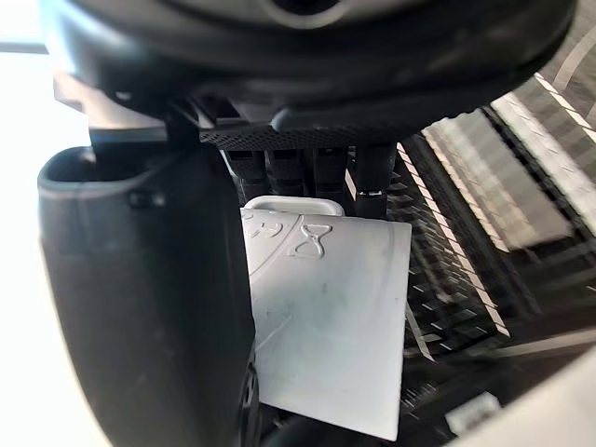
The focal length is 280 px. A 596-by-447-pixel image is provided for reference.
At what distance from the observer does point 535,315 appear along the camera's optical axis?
33.9 centimetres

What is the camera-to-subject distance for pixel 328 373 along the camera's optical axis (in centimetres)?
8.1

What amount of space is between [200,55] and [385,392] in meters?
0.087

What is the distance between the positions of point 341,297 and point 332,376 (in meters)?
0.022

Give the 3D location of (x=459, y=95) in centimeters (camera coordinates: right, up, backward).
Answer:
(2.8, 2.4, -5.1)

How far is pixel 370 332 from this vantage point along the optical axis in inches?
3.32

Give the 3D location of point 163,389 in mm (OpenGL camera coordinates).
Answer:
(-26, -30, -52)

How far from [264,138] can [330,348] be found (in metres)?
0.064

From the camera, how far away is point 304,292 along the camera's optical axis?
9.1 cm

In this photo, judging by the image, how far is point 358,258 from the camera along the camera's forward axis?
0.095m

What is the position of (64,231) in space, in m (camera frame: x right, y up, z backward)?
(-0.034, 0.000, -0.040)

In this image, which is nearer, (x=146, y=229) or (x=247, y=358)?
(x=146, y=229)

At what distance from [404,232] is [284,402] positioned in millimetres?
65

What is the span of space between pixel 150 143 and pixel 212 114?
1.8cm

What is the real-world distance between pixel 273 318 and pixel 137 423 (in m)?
0.042

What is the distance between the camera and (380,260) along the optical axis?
9.3cm

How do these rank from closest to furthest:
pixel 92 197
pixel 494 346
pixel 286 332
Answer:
pixel 92 197, pixel 286 332, pixel 494 346

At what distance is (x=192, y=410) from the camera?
5.6 centimetres

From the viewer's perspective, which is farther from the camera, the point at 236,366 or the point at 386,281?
the point at 386,281

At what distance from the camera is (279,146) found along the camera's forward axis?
88 millimetres

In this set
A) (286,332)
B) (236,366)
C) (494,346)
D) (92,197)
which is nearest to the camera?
(92,197)

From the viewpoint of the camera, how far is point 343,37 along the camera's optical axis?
4.0cm
